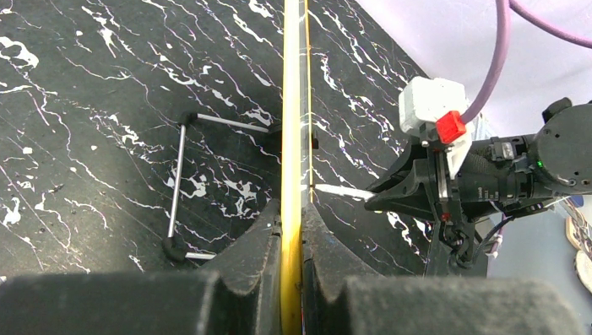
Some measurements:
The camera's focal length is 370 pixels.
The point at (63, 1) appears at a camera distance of 36.4 cm.
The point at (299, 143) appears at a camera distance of 13.0 cm.
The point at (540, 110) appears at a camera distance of 75.8 cm.
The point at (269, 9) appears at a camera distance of 54.2 cm.
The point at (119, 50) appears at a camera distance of 37.8 cm.
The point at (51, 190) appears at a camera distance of 29.4 cm.
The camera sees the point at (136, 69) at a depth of 38.0 cm.
